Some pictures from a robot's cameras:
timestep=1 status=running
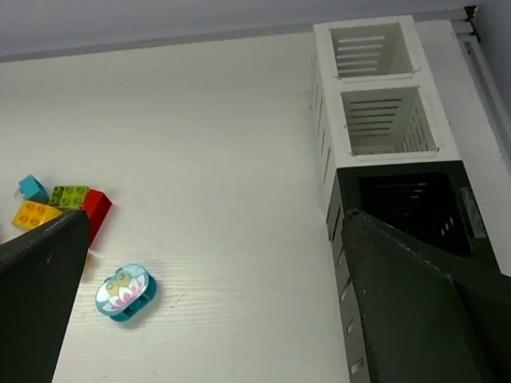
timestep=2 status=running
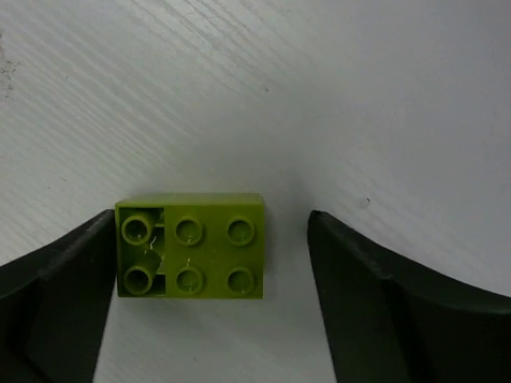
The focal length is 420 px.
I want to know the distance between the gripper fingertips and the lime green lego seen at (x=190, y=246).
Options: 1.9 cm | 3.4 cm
1.9 cm
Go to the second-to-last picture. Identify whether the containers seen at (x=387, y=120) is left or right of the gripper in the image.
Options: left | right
right
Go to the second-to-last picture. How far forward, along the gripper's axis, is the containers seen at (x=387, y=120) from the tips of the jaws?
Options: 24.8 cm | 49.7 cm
24.8 cm
